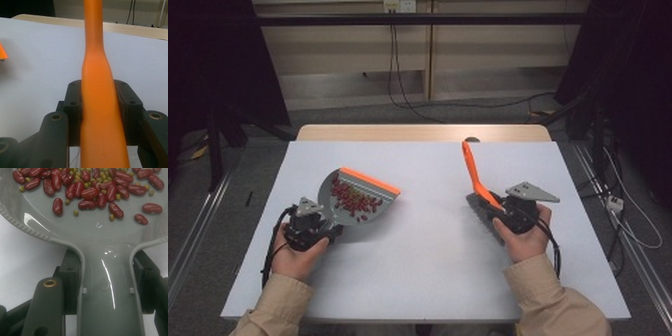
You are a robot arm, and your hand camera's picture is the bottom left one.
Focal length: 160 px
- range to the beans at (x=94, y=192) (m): 0.12
